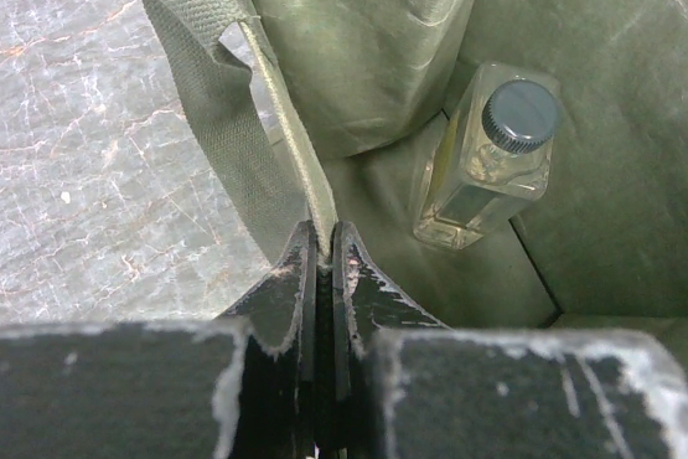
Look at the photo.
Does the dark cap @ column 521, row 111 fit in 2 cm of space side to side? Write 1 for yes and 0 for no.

0

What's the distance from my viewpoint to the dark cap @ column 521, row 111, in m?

Somewhere near 0.235 m.

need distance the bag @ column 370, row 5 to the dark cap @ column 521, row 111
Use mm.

91 mm or so.

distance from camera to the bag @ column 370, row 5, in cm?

It's about 20.8 cm away.

